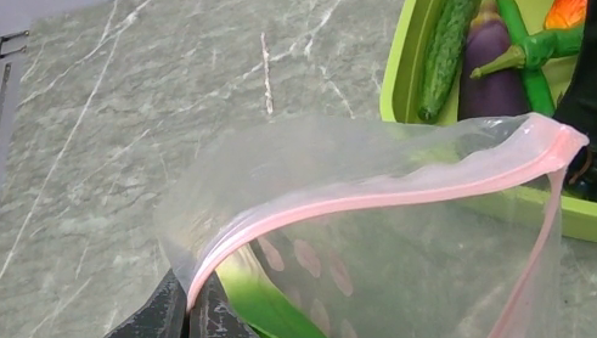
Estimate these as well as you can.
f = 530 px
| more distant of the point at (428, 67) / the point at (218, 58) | The point at (218, 58) |
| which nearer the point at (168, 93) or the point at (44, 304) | The point at (44, 304) |
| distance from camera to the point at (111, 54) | 0.566m |
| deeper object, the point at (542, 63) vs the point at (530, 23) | The point at (530, 23) |
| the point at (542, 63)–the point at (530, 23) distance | 0.084m |
